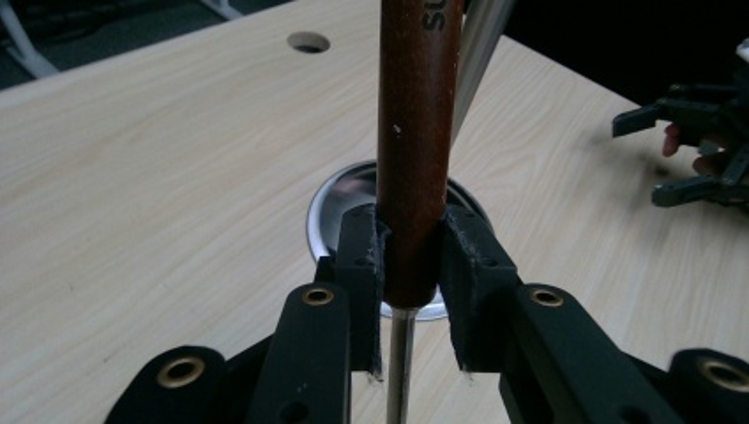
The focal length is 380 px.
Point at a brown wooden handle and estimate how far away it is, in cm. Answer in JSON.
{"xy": [419, 23], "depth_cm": 7.9}
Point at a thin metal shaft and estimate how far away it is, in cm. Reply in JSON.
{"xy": [403, 315], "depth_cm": 10.5}
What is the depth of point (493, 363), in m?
0.080
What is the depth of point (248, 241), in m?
0.270
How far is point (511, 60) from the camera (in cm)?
50.7
